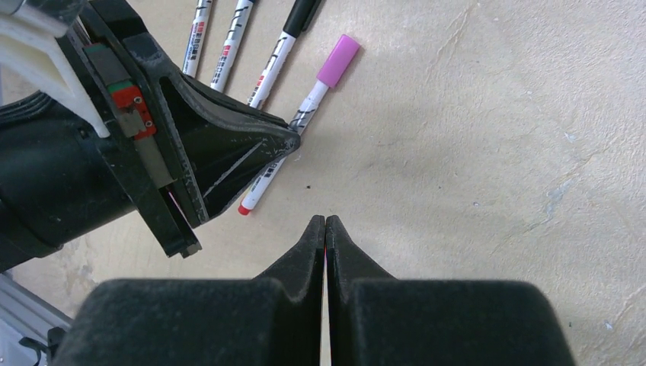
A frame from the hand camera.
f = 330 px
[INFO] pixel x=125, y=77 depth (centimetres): 10.1
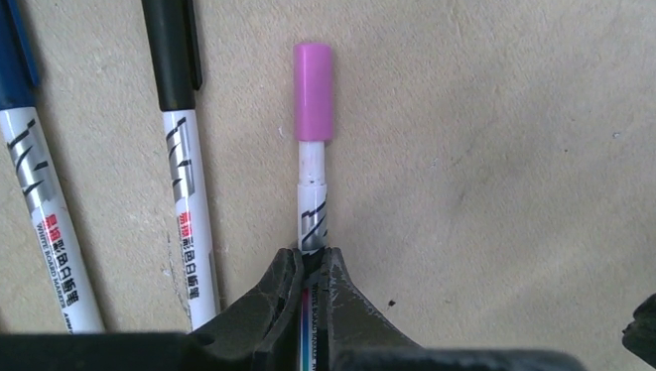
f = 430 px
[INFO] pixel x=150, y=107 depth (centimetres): 14.0
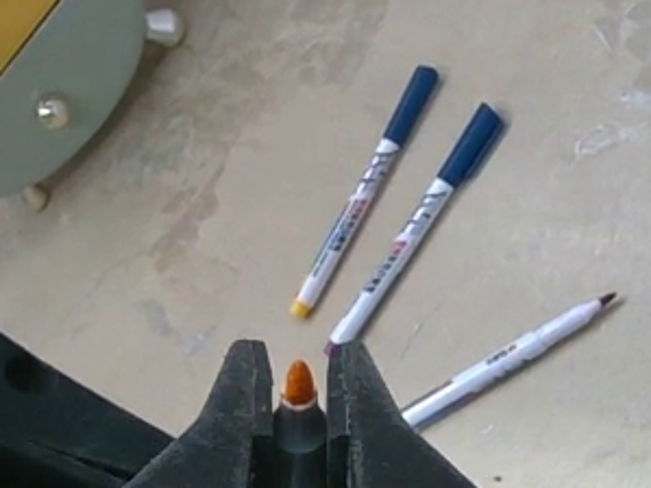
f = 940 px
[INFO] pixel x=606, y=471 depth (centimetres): 36.0
